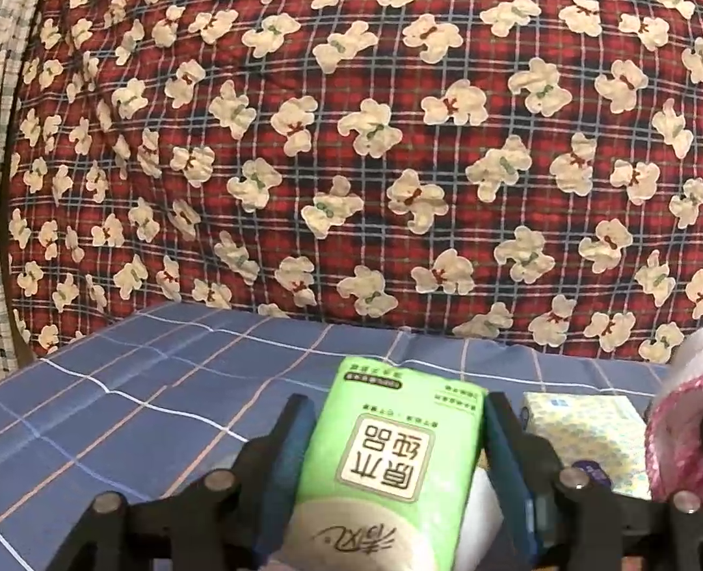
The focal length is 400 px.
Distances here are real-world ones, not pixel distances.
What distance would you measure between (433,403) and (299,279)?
425 mm

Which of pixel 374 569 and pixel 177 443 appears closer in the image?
pixel 374 569

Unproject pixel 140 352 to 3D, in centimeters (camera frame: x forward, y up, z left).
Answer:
(39.9, -7.2, 23.9)

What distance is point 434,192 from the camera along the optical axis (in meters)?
0.443

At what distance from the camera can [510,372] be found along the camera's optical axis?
1.338ft

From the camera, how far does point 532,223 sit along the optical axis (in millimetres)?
432

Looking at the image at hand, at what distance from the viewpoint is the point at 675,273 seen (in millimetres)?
409

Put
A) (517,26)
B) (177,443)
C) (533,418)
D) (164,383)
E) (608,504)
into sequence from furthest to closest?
(517,26) → (164,383) → (177,443) → (533,418) → (608,504)

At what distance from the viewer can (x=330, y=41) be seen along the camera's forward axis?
42.4cm

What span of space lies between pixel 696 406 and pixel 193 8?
2.228ft

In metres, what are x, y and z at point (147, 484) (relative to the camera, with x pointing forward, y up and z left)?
(0.212, -0.126, 0.138)

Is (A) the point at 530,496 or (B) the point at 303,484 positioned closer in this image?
(A) the point at 530,496

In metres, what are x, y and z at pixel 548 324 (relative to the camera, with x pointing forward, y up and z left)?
(0.469, -0.050, -0.254)

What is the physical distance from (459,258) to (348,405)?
1.242ft

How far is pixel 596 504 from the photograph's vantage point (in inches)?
2.35

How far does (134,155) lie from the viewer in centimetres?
53.0

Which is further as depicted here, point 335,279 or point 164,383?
point 335,279

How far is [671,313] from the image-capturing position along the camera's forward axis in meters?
0.422

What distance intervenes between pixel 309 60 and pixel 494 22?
0.755 feet

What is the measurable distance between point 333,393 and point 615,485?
0.164m

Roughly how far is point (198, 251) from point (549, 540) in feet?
1.916

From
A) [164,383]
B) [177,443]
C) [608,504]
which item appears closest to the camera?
[608,504]

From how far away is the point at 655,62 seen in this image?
32.9 cm
